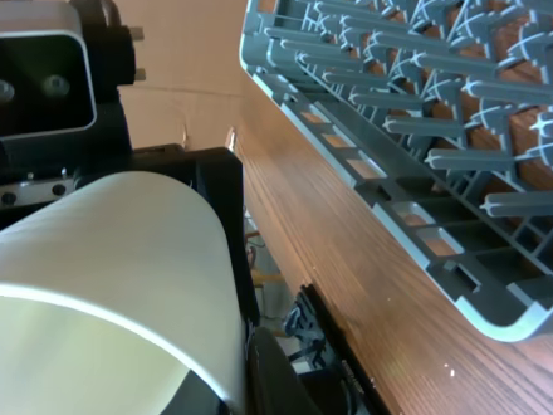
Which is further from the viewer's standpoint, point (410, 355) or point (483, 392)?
point (410, 355)

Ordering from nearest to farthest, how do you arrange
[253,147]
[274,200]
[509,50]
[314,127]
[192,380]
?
[192,380] → [509,50] → [314,127] → [274,200] → [253,147]

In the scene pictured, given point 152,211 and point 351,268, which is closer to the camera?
point 152,211

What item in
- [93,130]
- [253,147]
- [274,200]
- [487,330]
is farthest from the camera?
[253,147]

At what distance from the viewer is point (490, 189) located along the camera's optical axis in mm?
345

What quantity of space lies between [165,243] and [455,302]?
232 millimetres

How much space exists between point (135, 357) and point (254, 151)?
26.96 inches

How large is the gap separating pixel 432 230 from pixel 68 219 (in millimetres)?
284

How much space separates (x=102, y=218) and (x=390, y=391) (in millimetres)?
466

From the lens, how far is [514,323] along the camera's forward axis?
0.245 meters

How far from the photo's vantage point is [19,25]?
0.394 feet

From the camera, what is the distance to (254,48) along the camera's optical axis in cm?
56.1

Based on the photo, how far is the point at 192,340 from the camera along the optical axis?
0.065 meters

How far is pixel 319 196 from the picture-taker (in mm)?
585

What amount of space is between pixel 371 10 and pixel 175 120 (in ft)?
1.604

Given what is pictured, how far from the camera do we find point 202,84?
79.8 cm

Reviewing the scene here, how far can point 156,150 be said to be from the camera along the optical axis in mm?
176

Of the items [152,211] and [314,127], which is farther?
[314,127]

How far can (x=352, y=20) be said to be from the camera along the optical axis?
36.5cm

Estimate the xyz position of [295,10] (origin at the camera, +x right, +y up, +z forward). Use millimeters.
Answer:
(26, 270, 556)

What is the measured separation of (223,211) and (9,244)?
90 mm

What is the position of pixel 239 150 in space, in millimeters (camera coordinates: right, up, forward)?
(-80, 121, 855)

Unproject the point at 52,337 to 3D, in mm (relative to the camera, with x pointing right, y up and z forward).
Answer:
(-62, -36, 109)
